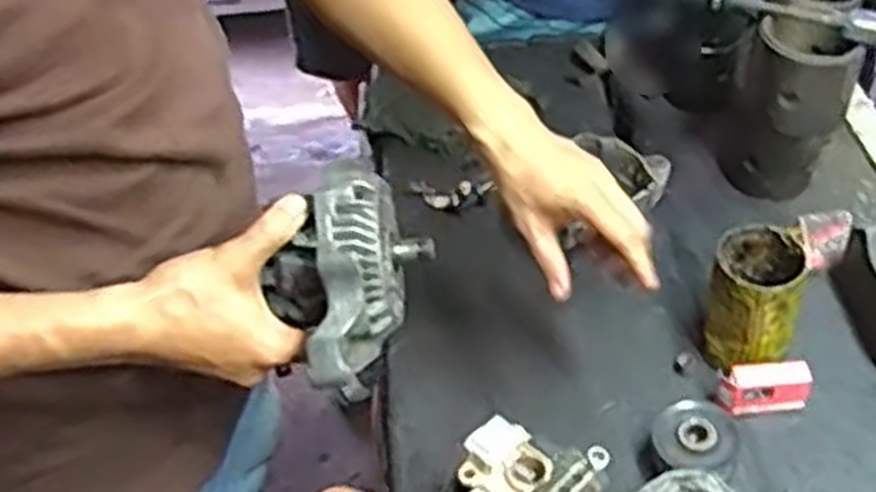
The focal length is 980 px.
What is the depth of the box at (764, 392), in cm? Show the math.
Edge pixels: (715, 393), (813, 384)
True span: about 8.1 cm
Apparent span = sqrt((813 - 715)^2 + (393 - 384)^2) = 98 px
Distance = focal length * true span / apparent span = 980 * 8.1 / 98 = 81.0 cm
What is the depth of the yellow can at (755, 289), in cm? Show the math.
Edge pixels: (763, 224), (729, 370)
True span: about 12.6 cm
Apparent span = sqrt((763 - 729)^2 + (370 - 224)^2) = 150 px
Distance = focal length * true span / apparent span = 980 * 12.6 / 150 = 82.3 cm
